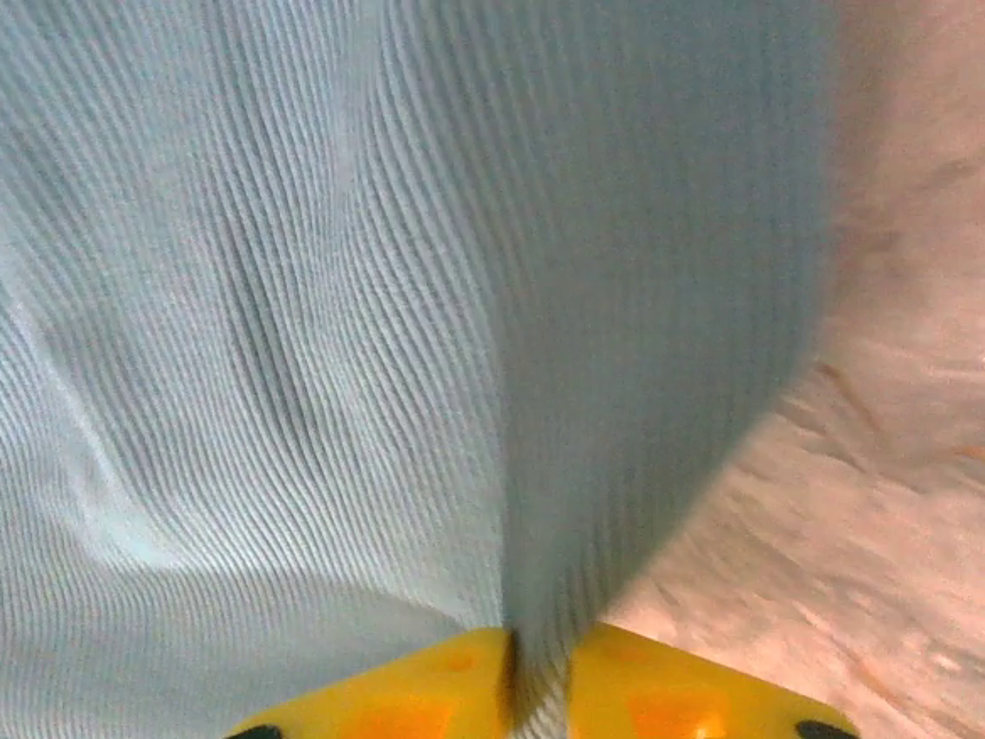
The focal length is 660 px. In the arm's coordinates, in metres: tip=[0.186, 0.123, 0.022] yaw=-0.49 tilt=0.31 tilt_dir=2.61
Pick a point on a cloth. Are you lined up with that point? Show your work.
Cloth: at (397, 304)
Spot straight below the gripper: (539, 655)
Offset right in the picture ≈ -0.022 m
Offset up in the picture ≈ 0.047 m
Picture right, in the arm's axes = (cos(yaw), sin(yaw)) = (cos(-0.49), sin(-0.49)) = (0.882, -0.471)
Picture up, in the arm's axes = (-sin(yaw), cos(yaw)) = (0.471, 0.882)
Move = offset right * picture right + offset up * picture up = -0.022 * (0.882, -0.471) + 0.047 * (0.471, 0.882) = (0.003, 0.052) m
Target = tip + move = (0.186, 0.123) + (0.003, 0.052) = (0.189, 0.175) m
Distance to move = sqrt(0.003^2 + 0.052^2) = 0.052 m
Lined up (within 0.02 m)? 0.052 >= 0.02, so no
